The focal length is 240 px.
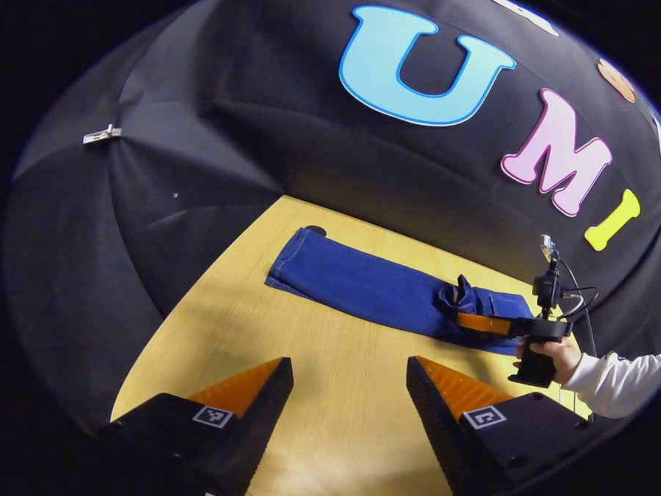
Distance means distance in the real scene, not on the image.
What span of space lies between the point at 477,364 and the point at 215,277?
0.548 m

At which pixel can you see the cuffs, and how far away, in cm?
(286, 263), 44.3 cm

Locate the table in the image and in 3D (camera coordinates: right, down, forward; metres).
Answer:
(338,399), at (0.005, 0.240, 0.267)

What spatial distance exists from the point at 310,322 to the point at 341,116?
18.00 inches

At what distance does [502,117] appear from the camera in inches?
12.77

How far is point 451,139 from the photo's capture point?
40.6 centimetres

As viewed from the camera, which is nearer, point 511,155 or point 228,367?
point 228,367

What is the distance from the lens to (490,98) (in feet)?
0.985

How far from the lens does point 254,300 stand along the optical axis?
0.371 meters

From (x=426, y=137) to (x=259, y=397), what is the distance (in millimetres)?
535

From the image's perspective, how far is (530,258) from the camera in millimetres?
570

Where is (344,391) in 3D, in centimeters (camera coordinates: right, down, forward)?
(1.5, 23.3, 28.0)

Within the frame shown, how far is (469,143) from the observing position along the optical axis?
39.9 cm

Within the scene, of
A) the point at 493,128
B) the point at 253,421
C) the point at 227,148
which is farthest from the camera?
the point at 227,148

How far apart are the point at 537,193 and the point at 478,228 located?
21.2cm

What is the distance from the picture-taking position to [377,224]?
0.641m

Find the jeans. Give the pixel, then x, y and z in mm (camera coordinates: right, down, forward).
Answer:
(390,289), at (121, 96, 459)

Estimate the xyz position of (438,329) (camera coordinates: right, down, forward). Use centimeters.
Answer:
(20.9, 18.1, 40.1)

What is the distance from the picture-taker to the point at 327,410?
0.251 m
